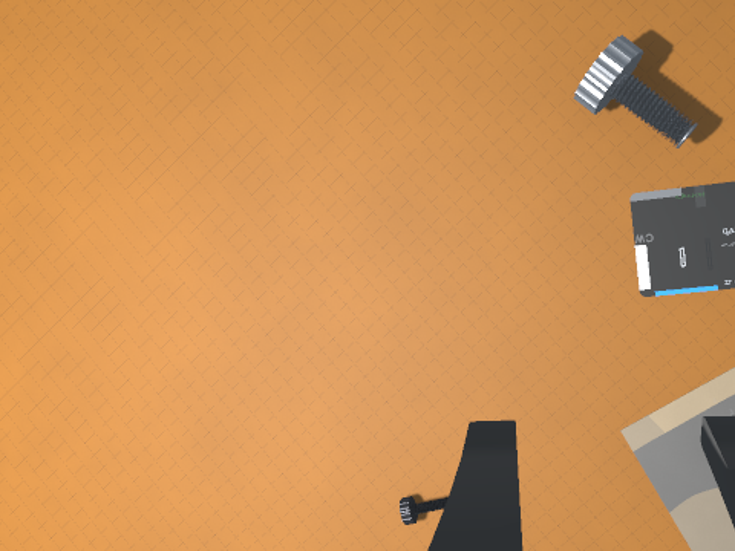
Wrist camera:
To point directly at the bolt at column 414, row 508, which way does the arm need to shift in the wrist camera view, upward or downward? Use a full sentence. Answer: Aiming the end effector at the bolt at column 414, row 508 requires, in the camera image, a move down.
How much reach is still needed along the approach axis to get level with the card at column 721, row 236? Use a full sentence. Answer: The along-axis distance from the fingertips to the card at column 721, row 236 works out to 29.1 centimeters.
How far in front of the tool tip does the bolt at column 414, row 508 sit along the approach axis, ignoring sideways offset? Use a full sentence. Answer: For the fingertips to be even with the bolt at column 414, row 508, the arm must advance 25.4 centimeters.
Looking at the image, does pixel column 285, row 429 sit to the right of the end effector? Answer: no
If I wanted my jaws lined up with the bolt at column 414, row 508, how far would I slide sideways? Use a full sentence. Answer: Measured sideways from the fingers, the position of the bolt at column 414, row 508 is 5.8 centimeters to the left.
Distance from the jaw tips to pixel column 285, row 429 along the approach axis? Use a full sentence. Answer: The remaining forward travel before the fingers are even with pixel column 285, row 429 is 28.8 centimeters.
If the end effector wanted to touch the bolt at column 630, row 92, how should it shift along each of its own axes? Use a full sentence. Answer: Along the gripper's own axes, the bolt at column 630, row 92 is offset from the fingertips by 5.0 centimeters to the right, 0.1 centimeters up and 30.1 centimeters forward.
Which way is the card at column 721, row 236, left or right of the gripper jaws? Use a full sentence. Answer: To center on the card at column 721, row 236, the arm must translate right.
